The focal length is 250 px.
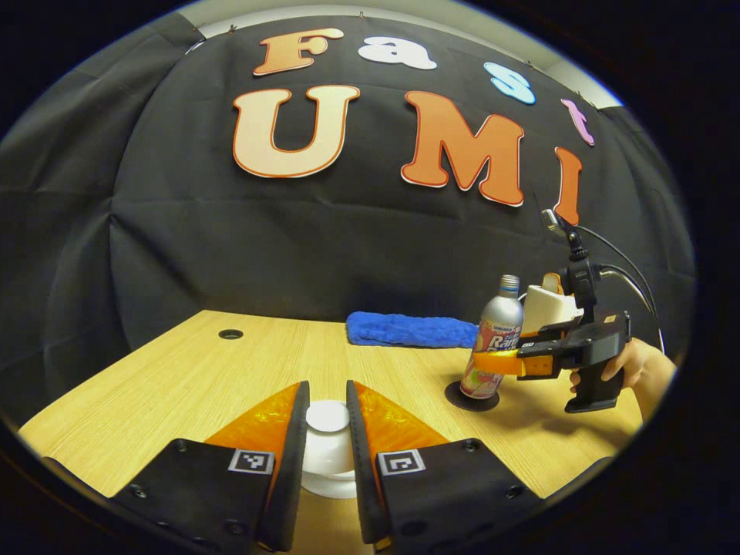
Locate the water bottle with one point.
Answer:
(492, 347)

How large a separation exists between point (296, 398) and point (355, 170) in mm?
581

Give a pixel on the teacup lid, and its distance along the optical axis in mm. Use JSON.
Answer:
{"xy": [327, 443], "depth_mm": 89}

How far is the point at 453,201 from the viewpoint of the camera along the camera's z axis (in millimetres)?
591

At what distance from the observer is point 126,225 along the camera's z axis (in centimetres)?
41.9

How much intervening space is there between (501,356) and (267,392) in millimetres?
325

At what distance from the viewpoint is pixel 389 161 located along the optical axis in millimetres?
558

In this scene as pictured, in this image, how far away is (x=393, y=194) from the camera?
0.585m

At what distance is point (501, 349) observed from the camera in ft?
0.911

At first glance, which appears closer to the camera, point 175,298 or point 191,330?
point 191,330

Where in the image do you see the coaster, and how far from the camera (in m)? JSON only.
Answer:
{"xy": [469, 403], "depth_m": 0.310}

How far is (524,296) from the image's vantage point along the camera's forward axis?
671 mm

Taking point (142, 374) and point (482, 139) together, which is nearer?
point (142, 374)

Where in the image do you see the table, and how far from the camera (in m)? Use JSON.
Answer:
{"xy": [200, 385], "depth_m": 0.274}

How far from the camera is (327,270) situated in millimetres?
633

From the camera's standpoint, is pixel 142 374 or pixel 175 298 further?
pixel 175 298

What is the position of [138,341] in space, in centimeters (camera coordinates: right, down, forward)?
(-70.1, 22.5, 49.4)

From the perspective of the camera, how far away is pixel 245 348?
445mm

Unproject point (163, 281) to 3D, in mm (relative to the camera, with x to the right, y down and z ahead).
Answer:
(-579, 10, 532)

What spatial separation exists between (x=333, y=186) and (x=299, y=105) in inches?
11.46

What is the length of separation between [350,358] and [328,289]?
0.237 meters
